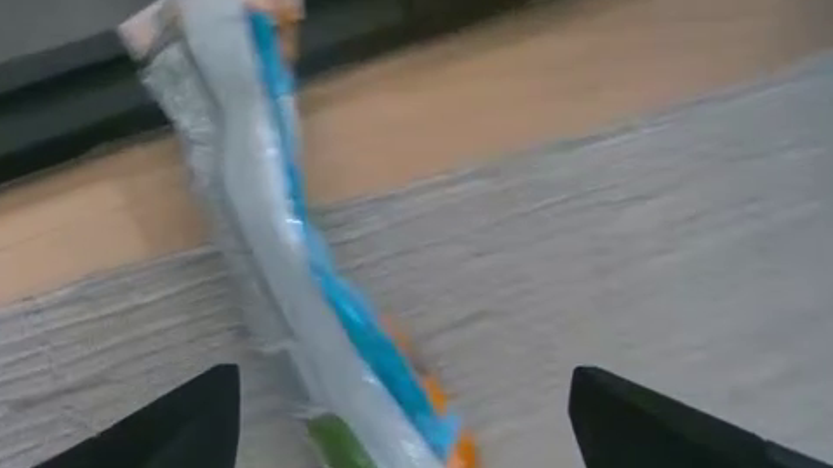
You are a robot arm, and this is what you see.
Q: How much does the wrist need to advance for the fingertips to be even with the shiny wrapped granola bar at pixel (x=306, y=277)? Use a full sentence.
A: Along the gripper's pointing direction, the shiny wrapped granola bar at pixel (x=306, y=277) lies ahead of the fingertips by 1.3 centimetres.
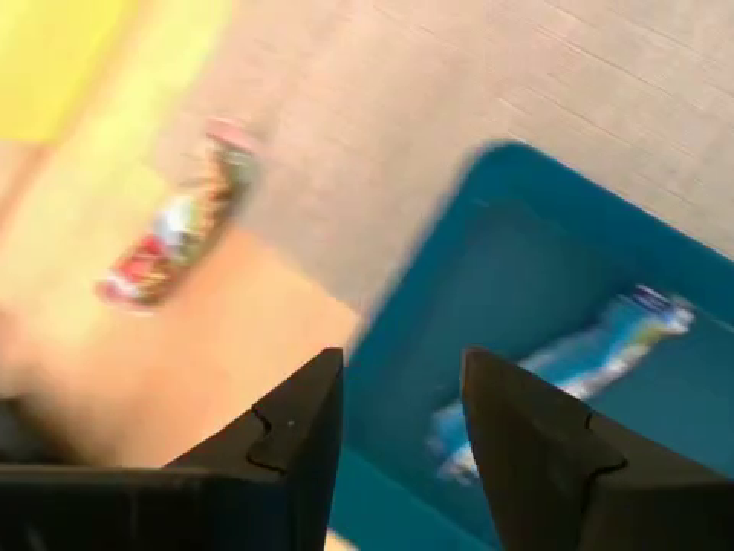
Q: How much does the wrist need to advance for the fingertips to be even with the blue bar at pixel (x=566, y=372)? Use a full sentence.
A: Along the gripper's pointing direction, the blue bar at pixel (x=566, y=372) lies ahead of the fingertips by 12.7 centimetres.
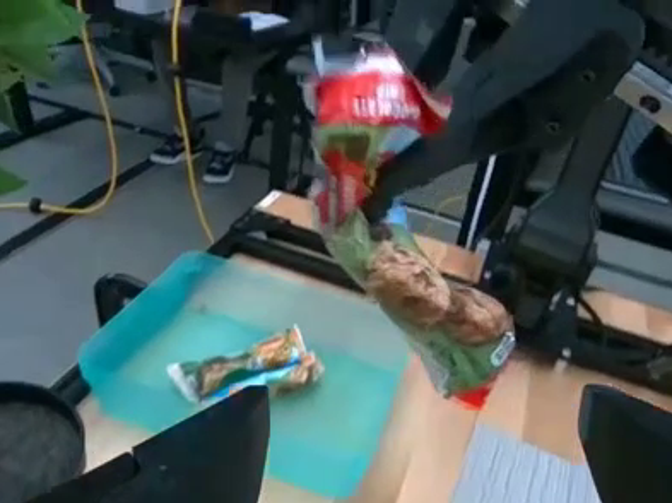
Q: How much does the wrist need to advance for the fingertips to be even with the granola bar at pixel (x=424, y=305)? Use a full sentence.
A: Along the gripper's pointing direction, the granola bar at pixel (x=424, y=305) lies ahead of the fingertips by 5.9 centimetres.
